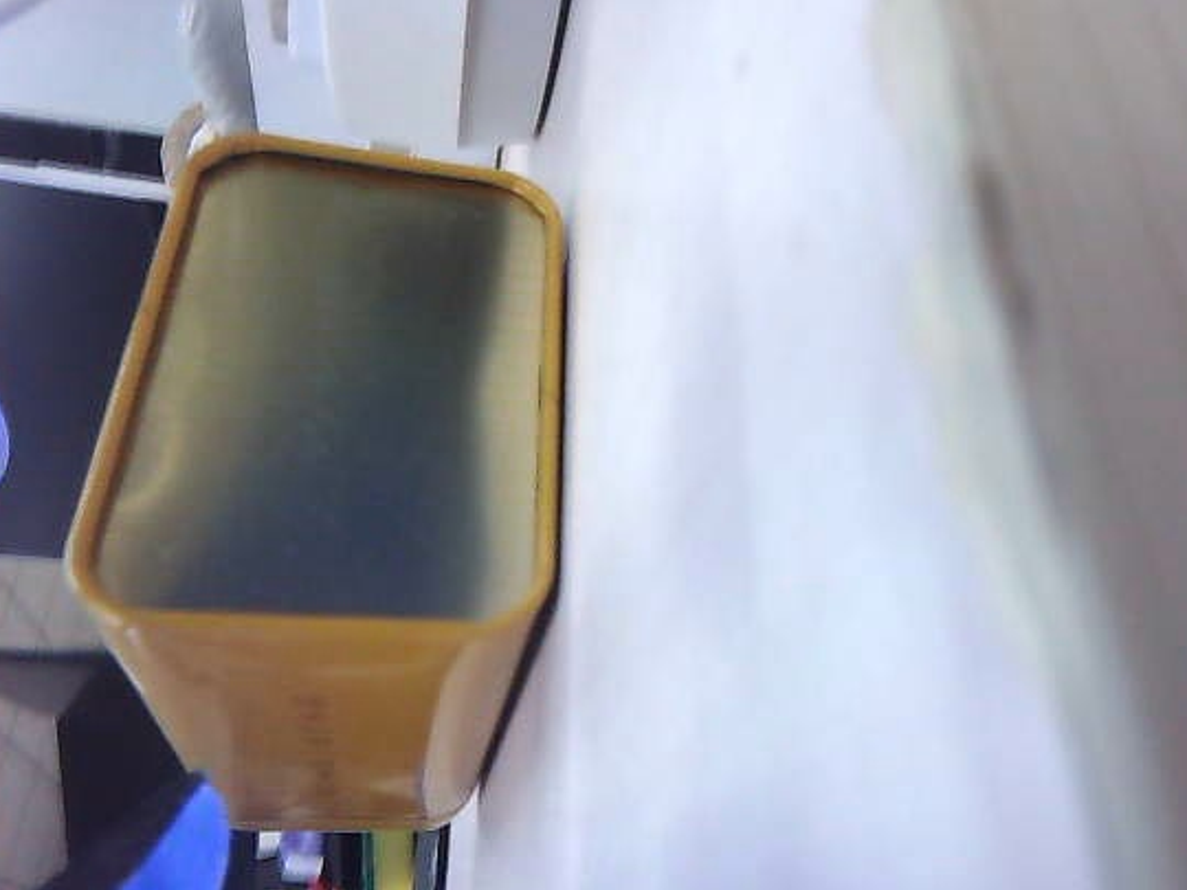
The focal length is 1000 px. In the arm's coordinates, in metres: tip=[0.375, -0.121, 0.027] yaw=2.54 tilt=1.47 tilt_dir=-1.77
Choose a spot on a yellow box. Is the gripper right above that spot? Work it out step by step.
Yellow box: at (337, 491)
Where the gripper would land: (614, 786)
Offset right in the picture ≈ -0.027 m
Offset up in the picture ≈ 0.041 m
Picture right, in the arm's axes = (cos(yaw), sin(yaw)) = (cos(2.54), sin(2.54)) = (-0.824, 0.566)
Picture up, in the arm's axes = (-sin(yaw), cos(yaw)) = (-0.566, -0.824)
Move = offset right · picture right + offset up · picture up = -0.027 · (-0.824, 0.566) + 0.041 · (-0.566, -0.824) = (-0.001, -0.049) m
Target = tip + move = (0.375, -0.121) + (-0.001, -0.049) = (0.374, -0.170) m
Distance to move = √((-0.001)² + (-0.049)²) = 0.049 m
Lined up (within 0.02 m)? 0.049 ≥ 0.02, so no
